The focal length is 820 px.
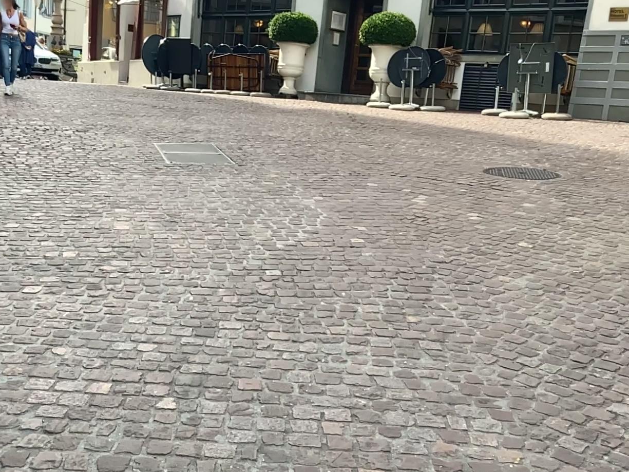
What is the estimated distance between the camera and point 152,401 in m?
2.95

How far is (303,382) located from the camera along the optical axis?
3.23 meters

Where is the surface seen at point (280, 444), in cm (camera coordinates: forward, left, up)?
(272, 11, -69)

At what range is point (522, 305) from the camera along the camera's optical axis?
4395mm

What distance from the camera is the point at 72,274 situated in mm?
4363

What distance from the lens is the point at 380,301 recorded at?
4.36 m

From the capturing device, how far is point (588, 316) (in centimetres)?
425

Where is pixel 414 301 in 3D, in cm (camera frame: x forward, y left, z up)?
(440, -53, -35)

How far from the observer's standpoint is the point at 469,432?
2909 mm

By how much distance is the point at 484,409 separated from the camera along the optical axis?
10.2 feet

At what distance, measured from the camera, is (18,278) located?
4229mm

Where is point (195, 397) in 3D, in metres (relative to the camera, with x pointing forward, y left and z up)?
(3.01, 0.44, -0.60)
